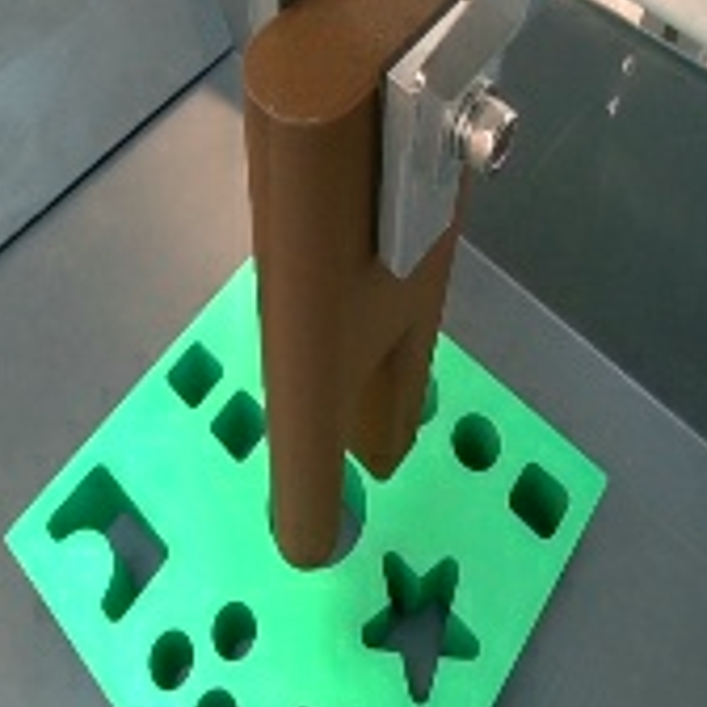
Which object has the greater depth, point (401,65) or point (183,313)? point (183,313)
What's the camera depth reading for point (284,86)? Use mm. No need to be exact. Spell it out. one hundred fourteen millimetres
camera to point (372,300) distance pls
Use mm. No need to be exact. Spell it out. one hundred fifty-one millimetres
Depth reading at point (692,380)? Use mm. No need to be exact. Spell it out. four hundred fourteen millimetres
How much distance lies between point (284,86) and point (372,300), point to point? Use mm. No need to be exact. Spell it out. forty-eight millimetres
